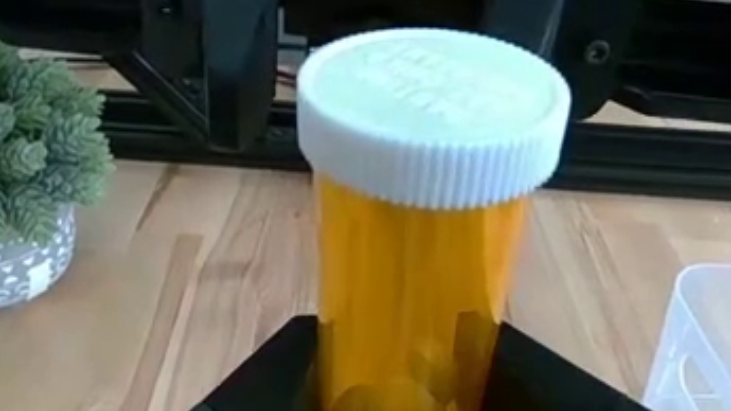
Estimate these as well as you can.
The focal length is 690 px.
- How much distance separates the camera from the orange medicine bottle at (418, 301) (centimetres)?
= 7.7
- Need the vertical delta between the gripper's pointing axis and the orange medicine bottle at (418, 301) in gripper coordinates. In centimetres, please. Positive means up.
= 2.1
